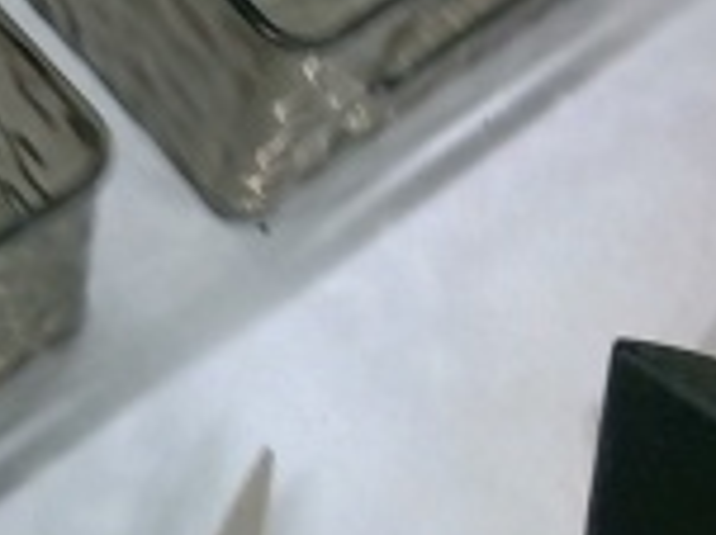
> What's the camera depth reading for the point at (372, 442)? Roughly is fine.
roughly 248 mm
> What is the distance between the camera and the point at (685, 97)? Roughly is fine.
roughly 313 mm
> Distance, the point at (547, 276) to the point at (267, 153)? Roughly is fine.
roughly 86 mm
